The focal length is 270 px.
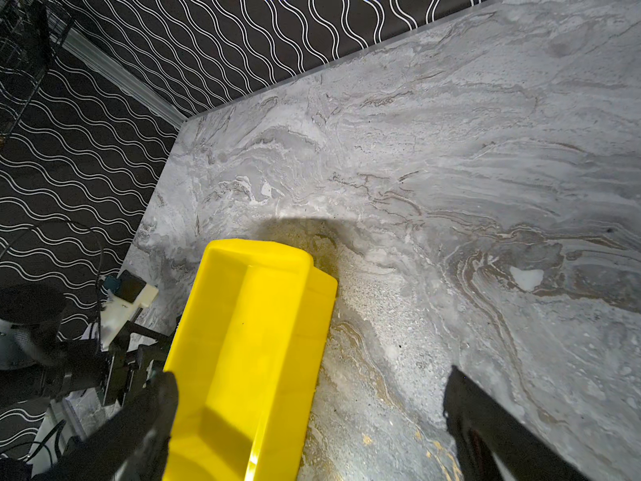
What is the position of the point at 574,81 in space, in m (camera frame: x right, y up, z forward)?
(0.231, 0.136, 0.247)

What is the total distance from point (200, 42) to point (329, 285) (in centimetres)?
56.8

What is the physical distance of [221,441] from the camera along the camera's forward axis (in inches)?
12.98

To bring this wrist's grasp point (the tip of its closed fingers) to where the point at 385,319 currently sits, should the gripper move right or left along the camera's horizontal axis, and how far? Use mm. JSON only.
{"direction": "right", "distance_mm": 68}

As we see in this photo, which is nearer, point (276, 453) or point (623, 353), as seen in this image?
point (623, 353)

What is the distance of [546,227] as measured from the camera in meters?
0.23

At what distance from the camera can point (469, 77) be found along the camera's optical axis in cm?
30.7

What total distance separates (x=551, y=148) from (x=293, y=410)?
1.053 ft

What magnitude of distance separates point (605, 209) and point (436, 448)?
21.6 cm

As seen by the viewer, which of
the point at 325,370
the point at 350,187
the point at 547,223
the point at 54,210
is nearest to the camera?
the point at 547,223

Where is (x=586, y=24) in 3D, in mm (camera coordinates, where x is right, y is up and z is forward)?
(252, 192, 257)

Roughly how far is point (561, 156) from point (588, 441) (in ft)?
0.65

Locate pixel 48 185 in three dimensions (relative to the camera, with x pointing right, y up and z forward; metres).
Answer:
(-0.639, 0.120, 0.612)

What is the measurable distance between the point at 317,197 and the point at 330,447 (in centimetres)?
27.0

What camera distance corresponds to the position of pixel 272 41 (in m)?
0.50

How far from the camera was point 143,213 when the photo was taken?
2.520 ft

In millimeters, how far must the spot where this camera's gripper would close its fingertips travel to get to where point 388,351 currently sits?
187

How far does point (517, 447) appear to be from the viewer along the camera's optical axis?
6.6cm

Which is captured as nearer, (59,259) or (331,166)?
(331,166)

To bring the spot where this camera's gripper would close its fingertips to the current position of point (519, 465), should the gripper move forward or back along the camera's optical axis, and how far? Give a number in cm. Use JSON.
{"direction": "back", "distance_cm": 2.9}

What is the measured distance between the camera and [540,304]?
21.2 cm

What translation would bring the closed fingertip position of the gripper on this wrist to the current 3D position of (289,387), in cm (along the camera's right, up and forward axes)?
(-2.5, -7.6, 15.0)

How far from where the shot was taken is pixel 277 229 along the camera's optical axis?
0.40 metres

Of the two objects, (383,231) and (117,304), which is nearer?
(383,231)

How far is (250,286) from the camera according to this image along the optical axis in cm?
38.7

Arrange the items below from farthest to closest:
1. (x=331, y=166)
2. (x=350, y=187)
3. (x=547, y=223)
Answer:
(x=331, y=166) → (x=350, y=187) → (x=547, y=223)

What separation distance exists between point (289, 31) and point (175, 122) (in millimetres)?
513
